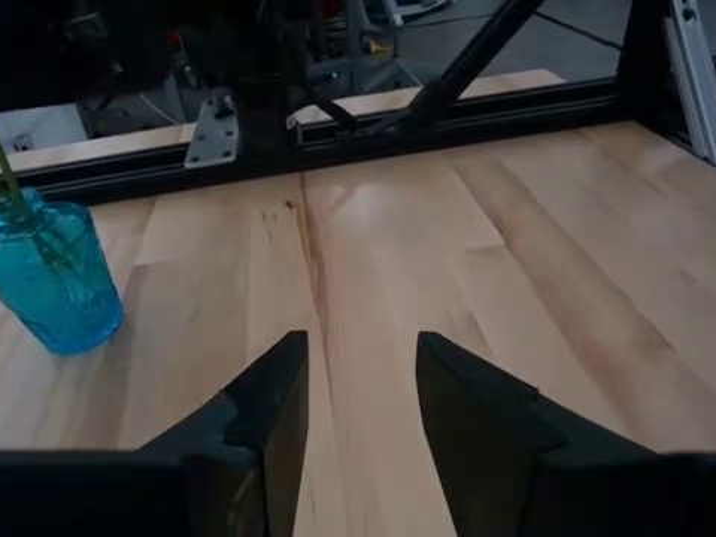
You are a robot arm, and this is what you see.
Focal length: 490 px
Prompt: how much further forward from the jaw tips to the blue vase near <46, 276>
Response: 16.0 centimetres

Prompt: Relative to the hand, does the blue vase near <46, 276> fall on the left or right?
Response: left

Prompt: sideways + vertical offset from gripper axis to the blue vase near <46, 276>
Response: left by 17.0 centimetres and down by 4.1 centimetres

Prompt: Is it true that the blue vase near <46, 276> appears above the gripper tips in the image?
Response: yes

